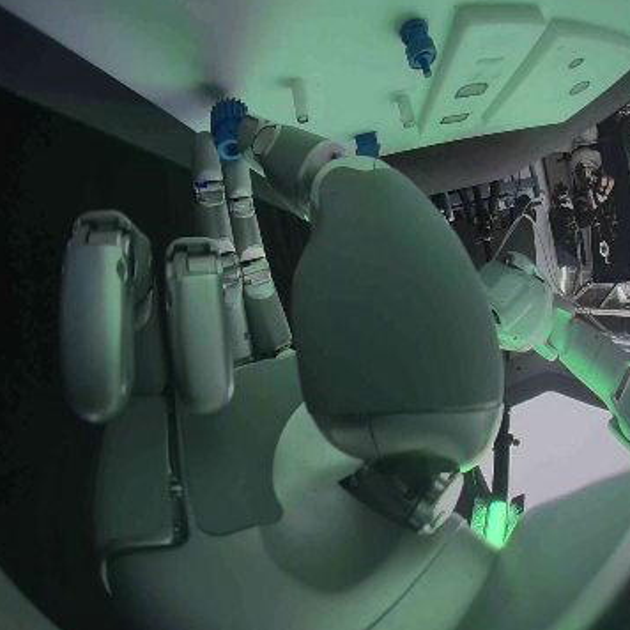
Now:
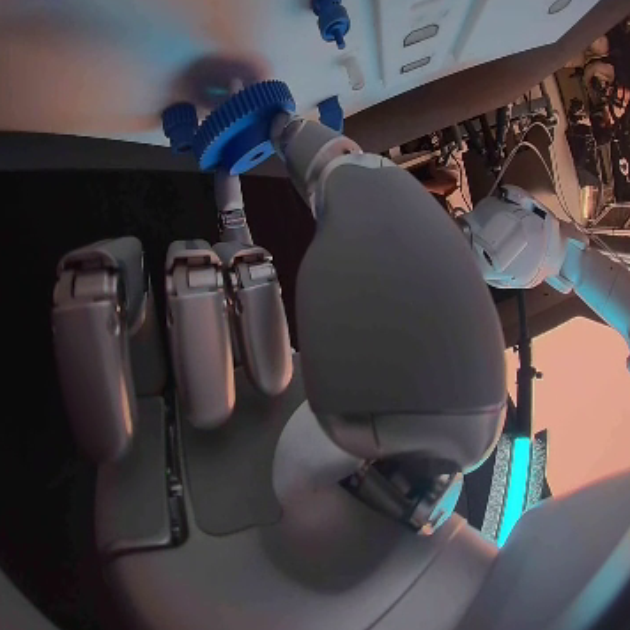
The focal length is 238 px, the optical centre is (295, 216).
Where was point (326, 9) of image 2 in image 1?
[416, 38]
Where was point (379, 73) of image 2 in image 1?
[422, 119]
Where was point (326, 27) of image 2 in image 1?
[415, 55]
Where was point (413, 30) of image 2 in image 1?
[467, 84]
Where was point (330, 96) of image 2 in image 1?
[369, 130]
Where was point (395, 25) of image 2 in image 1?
[458, 75]
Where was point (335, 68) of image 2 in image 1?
[387, 102]
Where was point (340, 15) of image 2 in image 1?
[429, 45]
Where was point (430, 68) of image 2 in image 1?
[464, 125]
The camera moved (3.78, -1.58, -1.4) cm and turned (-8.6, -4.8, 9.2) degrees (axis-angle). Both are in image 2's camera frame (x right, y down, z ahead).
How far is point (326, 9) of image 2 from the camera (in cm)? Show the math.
Match in image 1: (416, 38)
Lens distortion: too large to triangulate
Depth by eye ≈ 8.8 cm
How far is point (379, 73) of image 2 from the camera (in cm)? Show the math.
Match in image 1: (422, 119)
Lens distortion: too large to triangulate
Depth by eye ≈ 17.0 cm
